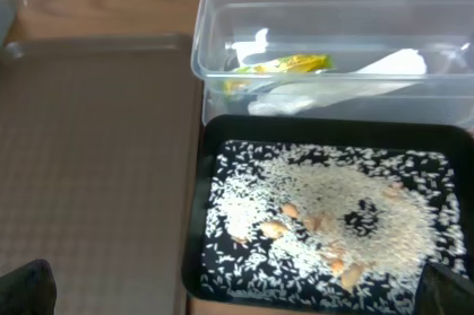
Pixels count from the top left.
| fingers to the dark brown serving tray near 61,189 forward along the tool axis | 28.6 centimeters. |
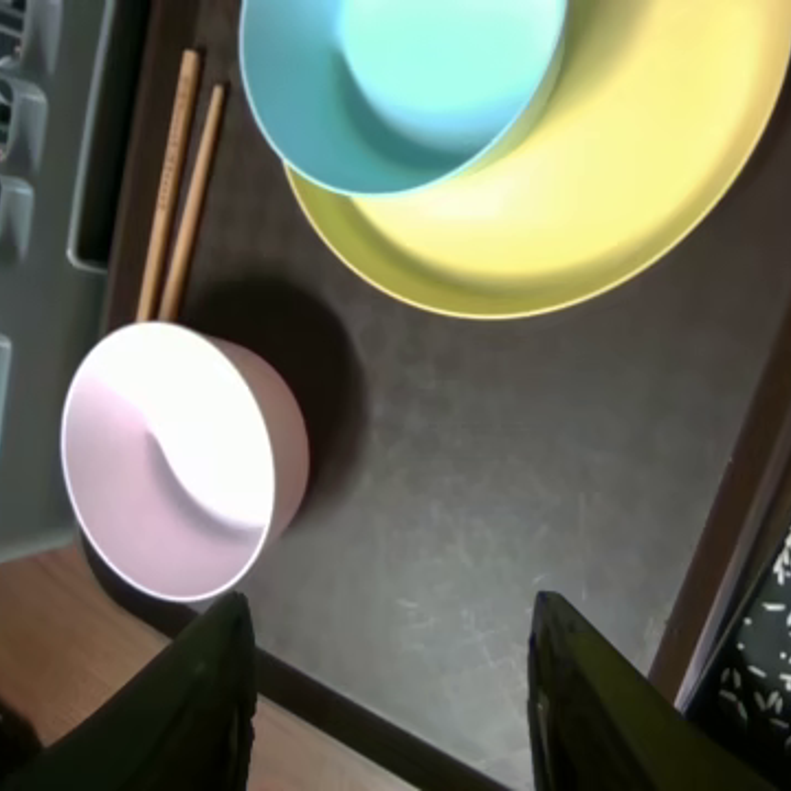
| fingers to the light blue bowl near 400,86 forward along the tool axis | 23.3 centimeters. |
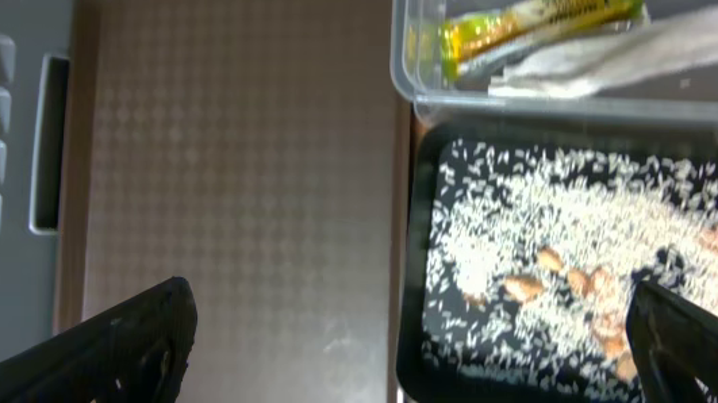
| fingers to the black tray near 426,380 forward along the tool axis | 14.2 centimeters. |
